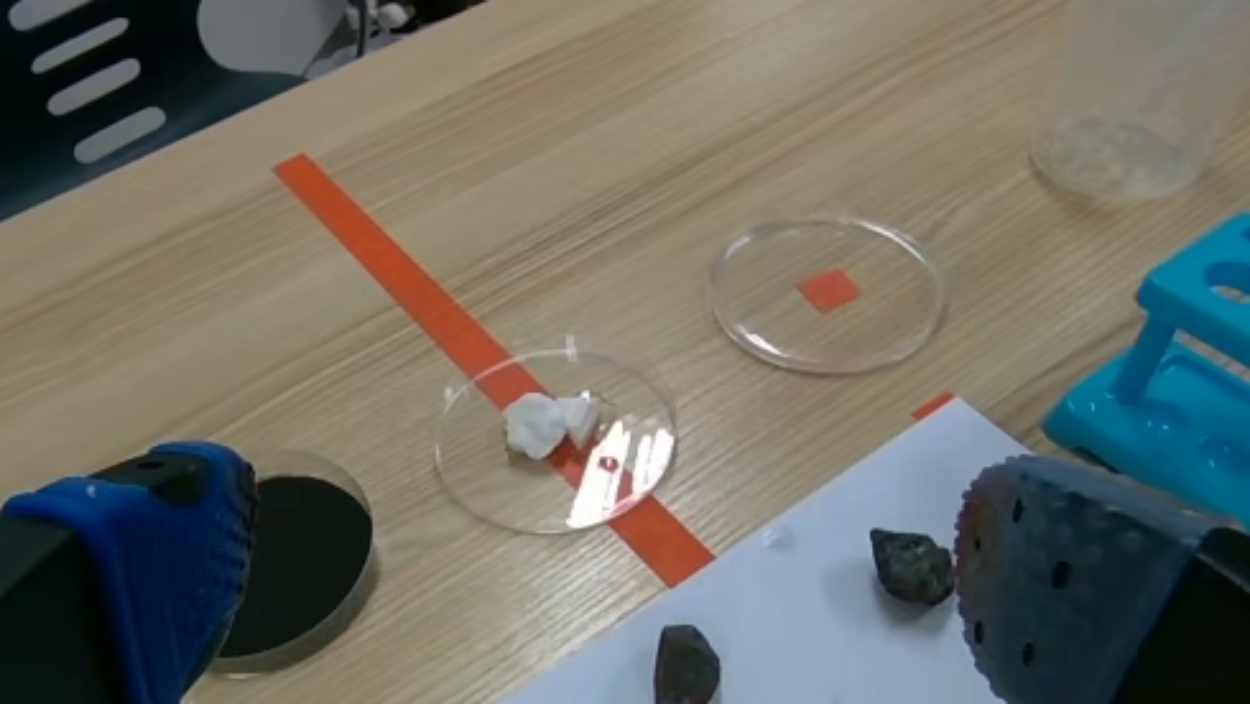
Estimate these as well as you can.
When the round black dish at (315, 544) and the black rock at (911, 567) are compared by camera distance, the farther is the round black dish.
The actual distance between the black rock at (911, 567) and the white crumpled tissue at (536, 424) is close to 136 mm.
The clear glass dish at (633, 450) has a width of 92 mm.
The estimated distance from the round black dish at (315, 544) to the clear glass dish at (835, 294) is 231 mm.
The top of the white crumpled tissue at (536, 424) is 15 mm above the table.
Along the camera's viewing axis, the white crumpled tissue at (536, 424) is 368 mm out.
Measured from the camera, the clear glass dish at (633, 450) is 371 mm away.
